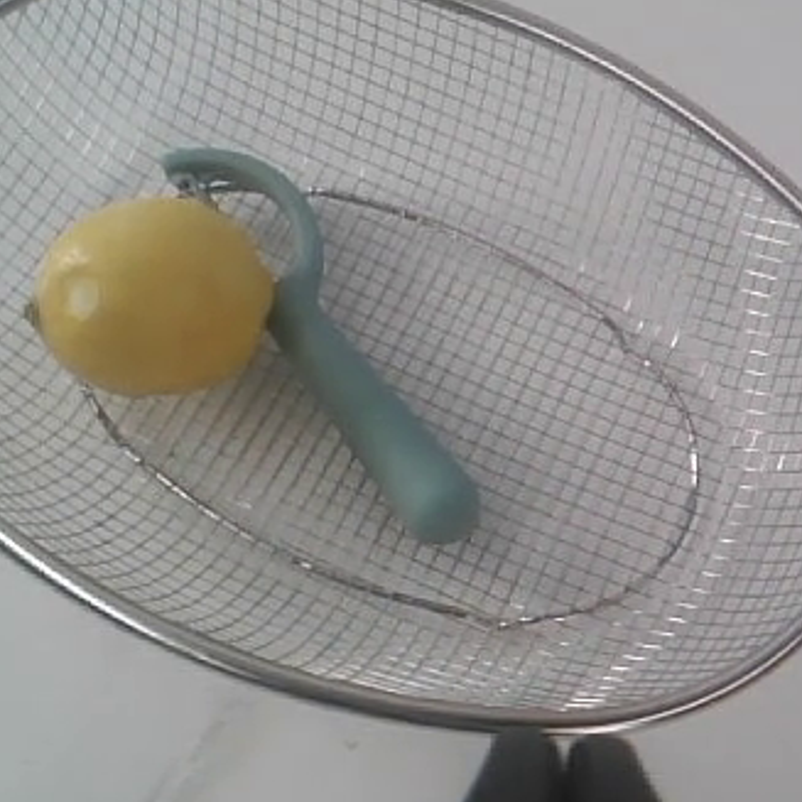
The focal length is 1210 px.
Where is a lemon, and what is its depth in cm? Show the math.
Pixel: (153, 293)
Opposite edges: (153, 197), (153, 393)
Size in pixels = 393 - 197 = 196 px
True size ≈ 5.6 cm
Depth = focal length * true size / size in pixels = 1210 * 5.6 / 196 = 34.6 cm
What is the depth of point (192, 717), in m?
0.357
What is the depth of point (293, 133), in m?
0.406
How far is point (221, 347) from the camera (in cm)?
35.4
